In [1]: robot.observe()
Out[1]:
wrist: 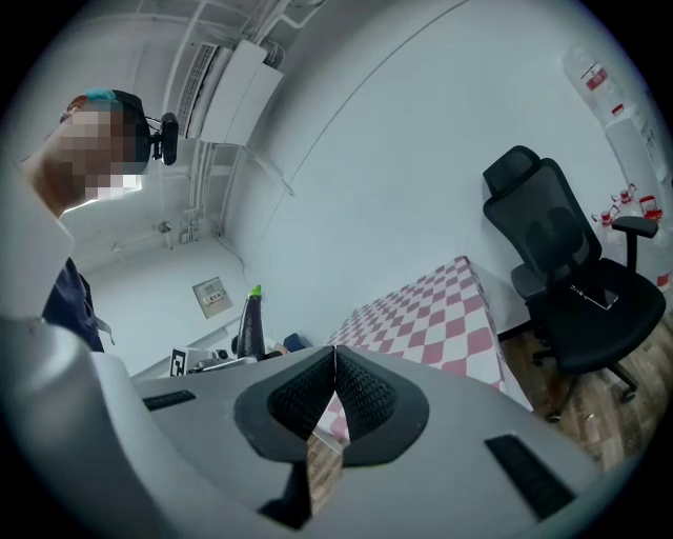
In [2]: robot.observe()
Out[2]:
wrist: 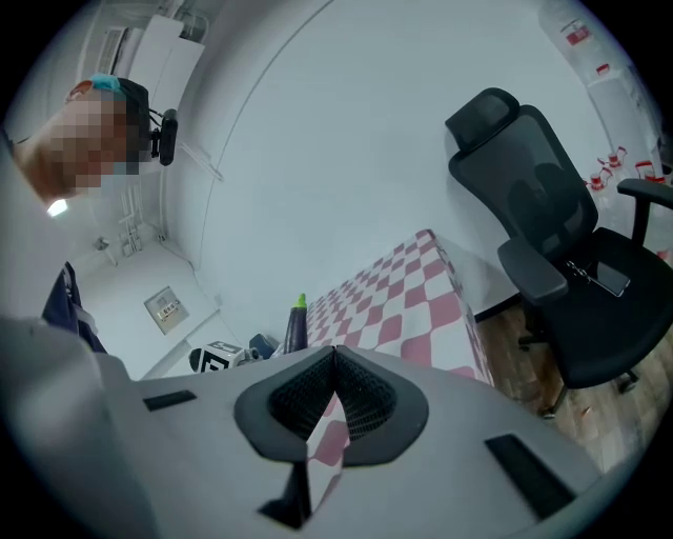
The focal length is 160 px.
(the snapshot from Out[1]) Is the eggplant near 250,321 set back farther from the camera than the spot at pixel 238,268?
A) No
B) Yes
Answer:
A)
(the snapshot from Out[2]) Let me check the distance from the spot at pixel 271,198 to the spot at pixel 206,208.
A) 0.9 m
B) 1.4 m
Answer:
A)
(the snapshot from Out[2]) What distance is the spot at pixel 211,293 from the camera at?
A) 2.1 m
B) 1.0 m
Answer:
A)
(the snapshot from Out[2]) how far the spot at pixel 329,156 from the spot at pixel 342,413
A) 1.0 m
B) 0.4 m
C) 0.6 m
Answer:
A)
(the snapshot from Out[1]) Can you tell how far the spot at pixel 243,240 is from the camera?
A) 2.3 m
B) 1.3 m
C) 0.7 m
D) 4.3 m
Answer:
A)
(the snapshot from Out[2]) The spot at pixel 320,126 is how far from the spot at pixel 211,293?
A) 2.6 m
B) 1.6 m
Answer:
A)
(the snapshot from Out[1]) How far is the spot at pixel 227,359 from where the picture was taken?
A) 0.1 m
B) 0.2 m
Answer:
B)
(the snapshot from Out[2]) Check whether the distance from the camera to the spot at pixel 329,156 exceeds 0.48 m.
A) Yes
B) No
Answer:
A)
